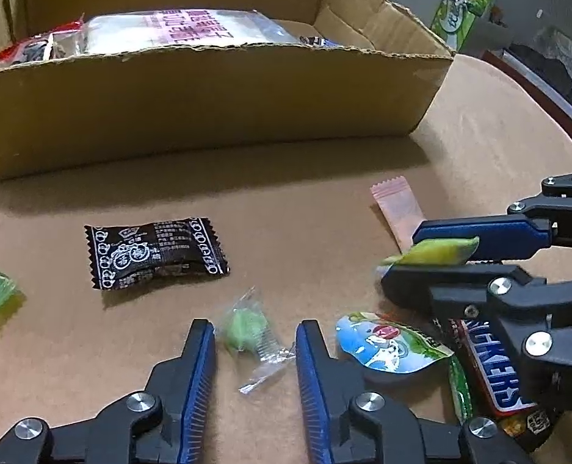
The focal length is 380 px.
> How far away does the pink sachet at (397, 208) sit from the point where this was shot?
~0.182 m.
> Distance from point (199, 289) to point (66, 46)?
~0.139 m.
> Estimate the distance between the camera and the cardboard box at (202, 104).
~0.148 m.
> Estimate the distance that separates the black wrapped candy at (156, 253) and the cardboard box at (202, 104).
~0.066 m.
